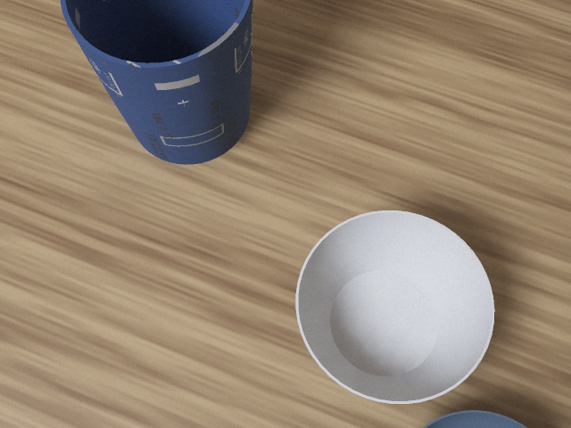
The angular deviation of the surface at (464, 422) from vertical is 23°.
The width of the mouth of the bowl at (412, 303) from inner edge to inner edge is 10.3 centimetres.
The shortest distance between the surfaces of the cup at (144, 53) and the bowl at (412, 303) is 9.4 centimetres.
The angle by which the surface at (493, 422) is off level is 74°.
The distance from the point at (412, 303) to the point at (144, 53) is 23.6 centimetres.
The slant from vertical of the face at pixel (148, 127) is 4°.
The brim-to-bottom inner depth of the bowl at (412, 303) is 4.7 centimetres.
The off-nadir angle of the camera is 21°.
